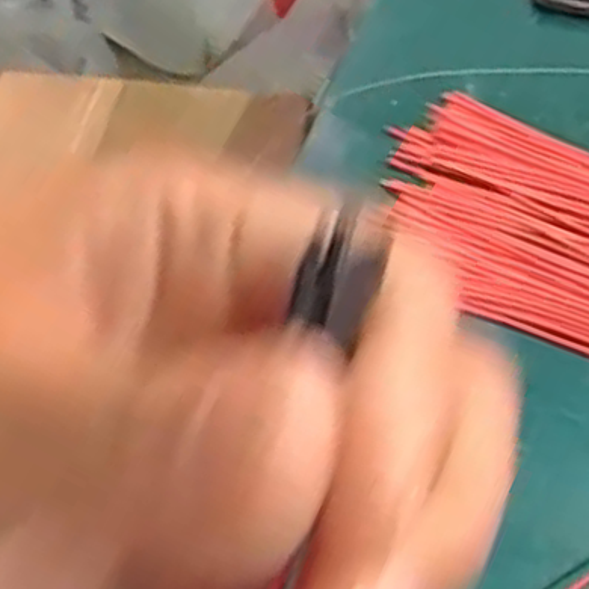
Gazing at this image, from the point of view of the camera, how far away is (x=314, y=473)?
97 millimetres

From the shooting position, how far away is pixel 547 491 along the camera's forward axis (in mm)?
345

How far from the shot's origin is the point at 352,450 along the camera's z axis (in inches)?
3.81

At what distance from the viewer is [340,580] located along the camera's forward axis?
10.0 cm

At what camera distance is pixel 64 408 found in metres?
0.113

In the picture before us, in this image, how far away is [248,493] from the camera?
0.319ft

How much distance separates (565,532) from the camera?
0.338 meters

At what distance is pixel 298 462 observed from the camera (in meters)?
0.097

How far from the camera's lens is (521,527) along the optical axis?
0.335 m
